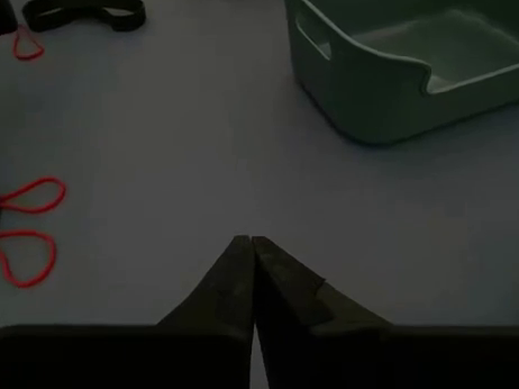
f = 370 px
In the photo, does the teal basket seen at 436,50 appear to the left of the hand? nope
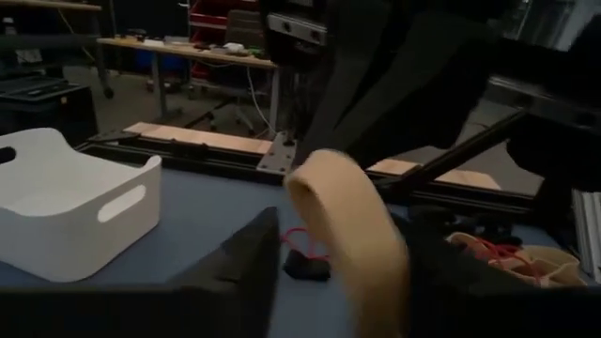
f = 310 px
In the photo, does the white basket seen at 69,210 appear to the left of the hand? yep
